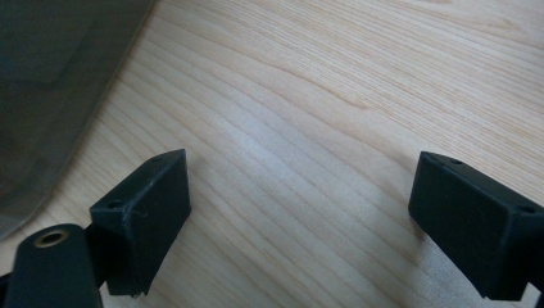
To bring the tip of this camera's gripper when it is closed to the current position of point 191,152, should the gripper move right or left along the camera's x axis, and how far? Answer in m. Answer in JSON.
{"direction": "left", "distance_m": 0.041}

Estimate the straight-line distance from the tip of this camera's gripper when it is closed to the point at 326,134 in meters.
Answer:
0.020

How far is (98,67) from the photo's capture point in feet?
0.425

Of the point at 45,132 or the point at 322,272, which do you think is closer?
the point at 322,272

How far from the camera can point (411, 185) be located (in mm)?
105

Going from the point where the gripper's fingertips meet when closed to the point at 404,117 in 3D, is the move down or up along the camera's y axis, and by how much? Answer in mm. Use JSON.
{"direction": "up", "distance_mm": 22}

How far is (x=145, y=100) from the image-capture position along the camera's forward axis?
0.124 meters

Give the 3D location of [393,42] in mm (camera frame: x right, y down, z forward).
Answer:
(62, -56, 140)

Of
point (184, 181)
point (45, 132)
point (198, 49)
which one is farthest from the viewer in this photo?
point (198, 49)

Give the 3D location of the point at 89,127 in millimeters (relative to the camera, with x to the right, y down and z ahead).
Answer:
(-77, -11, 117)

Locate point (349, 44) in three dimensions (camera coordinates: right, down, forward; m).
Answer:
(0.039, -0.055, 0.140)

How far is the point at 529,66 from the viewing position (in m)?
0.133

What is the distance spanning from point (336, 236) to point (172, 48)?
117 mm

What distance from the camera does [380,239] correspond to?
9.6 cm

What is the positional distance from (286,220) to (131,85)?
0.094 metres

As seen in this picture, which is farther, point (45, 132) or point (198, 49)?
point (198, 49)

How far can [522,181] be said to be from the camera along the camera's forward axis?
105mm

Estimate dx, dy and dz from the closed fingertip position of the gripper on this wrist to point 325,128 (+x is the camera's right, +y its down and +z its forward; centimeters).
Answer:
(1.4, -1.7, 0.4)

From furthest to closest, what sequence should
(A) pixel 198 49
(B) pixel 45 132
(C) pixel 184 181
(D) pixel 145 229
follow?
(A) pixel 198 49 > (B) pixel 45 132 > (C) pixel 184 181 > (D) pixel 145 229

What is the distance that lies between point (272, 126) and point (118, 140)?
6.4 cm

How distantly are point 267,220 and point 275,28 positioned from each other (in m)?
0.101

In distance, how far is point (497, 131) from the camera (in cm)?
11.6

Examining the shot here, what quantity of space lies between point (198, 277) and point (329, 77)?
9.9cm

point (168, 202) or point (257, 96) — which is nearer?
point (168, 202)

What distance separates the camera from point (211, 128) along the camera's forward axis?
0.117 m

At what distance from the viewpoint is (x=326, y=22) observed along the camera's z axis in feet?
0.485

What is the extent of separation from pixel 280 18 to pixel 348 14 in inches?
1.47
